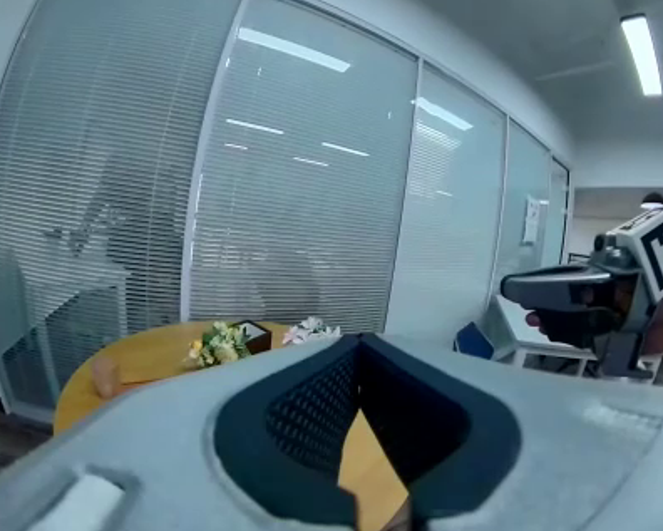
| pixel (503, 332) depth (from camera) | 7.5 ft |
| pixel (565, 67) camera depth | 5.7 ft |
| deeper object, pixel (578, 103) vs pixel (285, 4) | Pixel (578, 103) |
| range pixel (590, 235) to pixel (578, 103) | 7.0 ft |
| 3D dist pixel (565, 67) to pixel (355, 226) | 11.6 ft |
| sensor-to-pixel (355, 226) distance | 4.4 ft |
